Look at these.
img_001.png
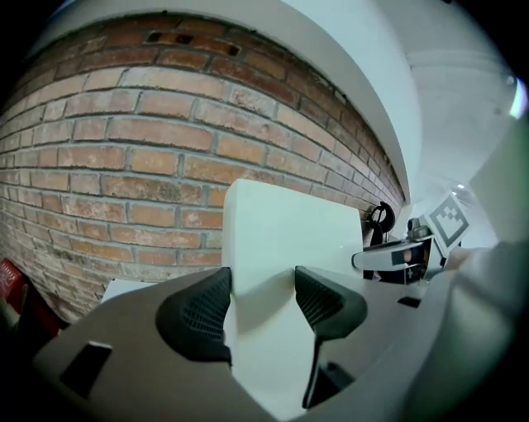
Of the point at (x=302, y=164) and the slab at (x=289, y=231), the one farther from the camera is the point at (x=302, y=164).
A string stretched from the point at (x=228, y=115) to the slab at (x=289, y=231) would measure 270 mm.
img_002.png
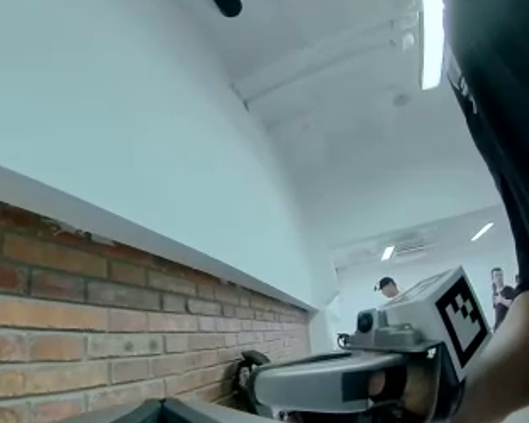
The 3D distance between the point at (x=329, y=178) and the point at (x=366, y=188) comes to 450 mm.
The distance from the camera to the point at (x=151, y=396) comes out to 461 mm.
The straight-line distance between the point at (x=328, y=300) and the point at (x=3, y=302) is 3006 mm.
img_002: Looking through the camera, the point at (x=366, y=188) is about 3265 mm away.
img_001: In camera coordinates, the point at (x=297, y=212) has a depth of 110 mm.
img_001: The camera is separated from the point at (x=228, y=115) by 225 mm.
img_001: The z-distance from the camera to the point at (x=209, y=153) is 239 mm.
